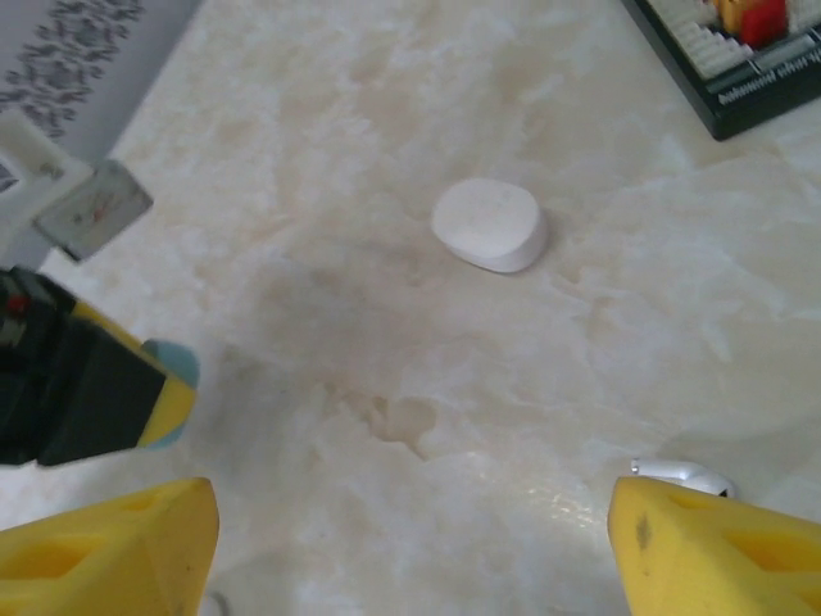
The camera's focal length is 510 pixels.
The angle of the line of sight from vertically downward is 38°.
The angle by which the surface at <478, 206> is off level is 2°.
